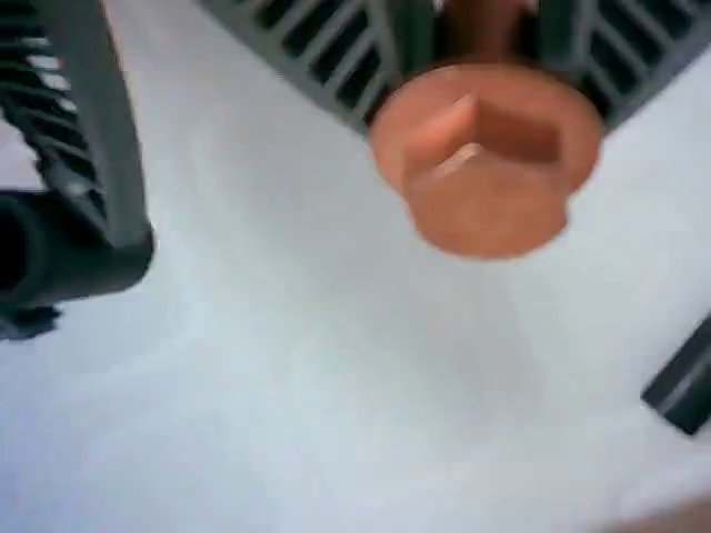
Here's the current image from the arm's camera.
**Question:** Now determine: the spot at pixel x=0, y=152 or the spot at pixel x=493, y=107, which is farther from the camera?
**Answer:** the spot at pixel x=0, y=152

**Question:** Tell me the distance between the camera and the spot at pixel x=153, y=59.
**Answer:** approximately 30.7cm

**Question:** Estimate how far from the lens the spot at pixel x=491, y=90 is.
**Answer:** approximately 6.5cm

